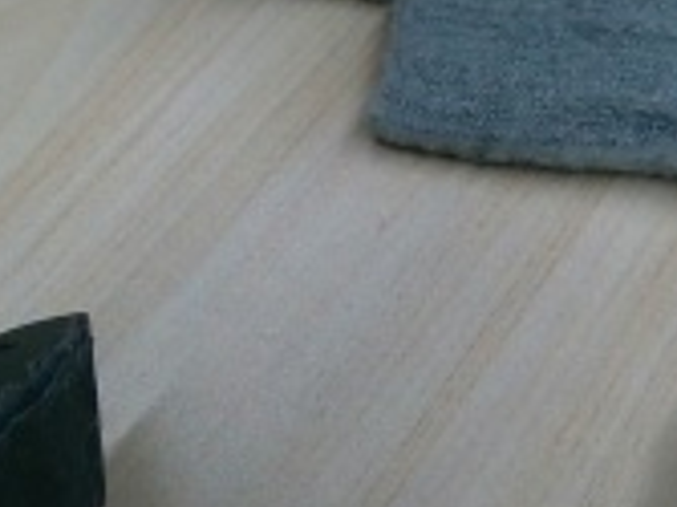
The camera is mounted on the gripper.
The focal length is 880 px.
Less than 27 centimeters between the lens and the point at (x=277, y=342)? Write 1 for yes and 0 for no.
1
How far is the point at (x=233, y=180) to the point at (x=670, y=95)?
About 61 millimeters
